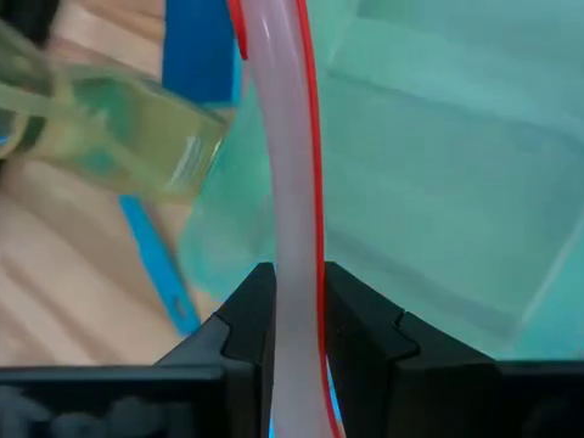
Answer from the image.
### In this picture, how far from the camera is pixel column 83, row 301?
33.2cm

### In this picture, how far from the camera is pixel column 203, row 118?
23.9cm

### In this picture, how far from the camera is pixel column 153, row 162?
21.1cm

